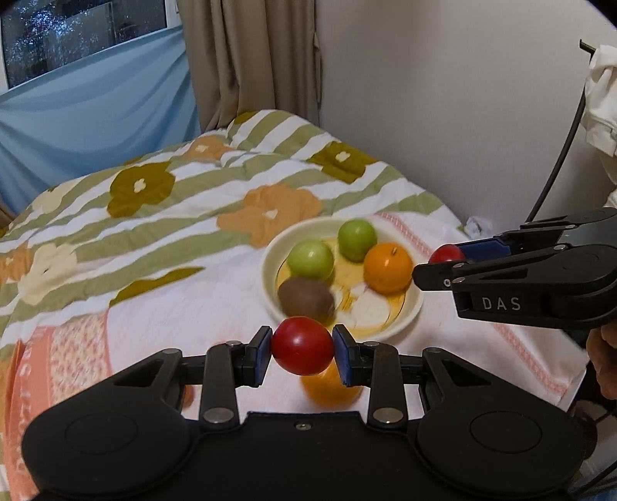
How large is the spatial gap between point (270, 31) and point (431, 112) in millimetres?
795

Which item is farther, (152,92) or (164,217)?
(152,92)

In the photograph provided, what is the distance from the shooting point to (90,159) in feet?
3.40

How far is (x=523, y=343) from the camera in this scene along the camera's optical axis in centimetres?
28.4

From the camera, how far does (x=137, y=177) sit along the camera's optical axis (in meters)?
0.81

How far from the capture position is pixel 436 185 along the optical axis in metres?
0.98

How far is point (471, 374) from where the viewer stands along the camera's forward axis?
0.258ft

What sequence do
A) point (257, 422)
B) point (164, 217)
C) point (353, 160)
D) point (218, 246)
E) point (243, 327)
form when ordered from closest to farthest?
point (257, 422) < point (243, 327) < point (218, 246) < point (164, 217) < point (353, 160)

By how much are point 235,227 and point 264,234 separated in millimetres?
78

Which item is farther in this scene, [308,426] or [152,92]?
[152,92]

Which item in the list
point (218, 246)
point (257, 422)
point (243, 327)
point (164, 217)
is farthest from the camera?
point (164, 217)

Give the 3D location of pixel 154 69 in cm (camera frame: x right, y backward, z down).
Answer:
(-69.4, -96.1, -92.0)

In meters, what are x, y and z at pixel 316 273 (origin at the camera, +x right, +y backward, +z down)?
(0.014, -0.323, 0.006)

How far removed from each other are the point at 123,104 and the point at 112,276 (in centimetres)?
94.3

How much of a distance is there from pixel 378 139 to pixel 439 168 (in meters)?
0.32

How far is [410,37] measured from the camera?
2.347 ft

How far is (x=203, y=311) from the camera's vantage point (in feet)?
1.08

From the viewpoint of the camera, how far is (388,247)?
0.32 meters

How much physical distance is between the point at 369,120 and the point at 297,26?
0.59 metres

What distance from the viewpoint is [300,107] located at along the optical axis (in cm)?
133.4

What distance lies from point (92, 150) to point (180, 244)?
37.25 inches

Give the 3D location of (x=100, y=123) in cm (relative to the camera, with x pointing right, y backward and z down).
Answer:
(-95.5, -96.9, -67.5)

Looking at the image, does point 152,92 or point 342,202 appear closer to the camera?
point 342,202
